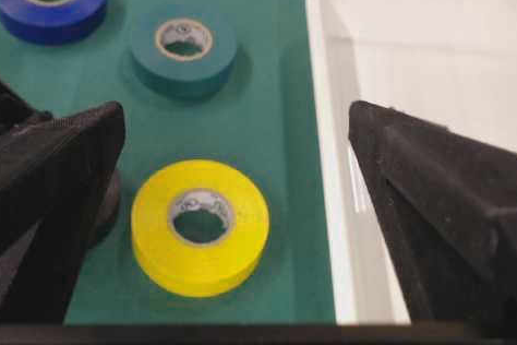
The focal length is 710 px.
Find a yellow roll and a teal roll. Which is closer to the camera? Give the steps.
Yellow roll: pixel (190, 269), depth ≈ 36.0 cm
Teal roll: pixel (182, 44), depth ≈ 47.9 cm
Comparison: 36.0 < 47.9
Closer: yellow roll
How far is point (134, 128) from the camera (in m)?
0.43
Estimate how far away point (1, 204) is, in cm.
9.5
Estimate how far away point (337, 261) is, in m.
0.35
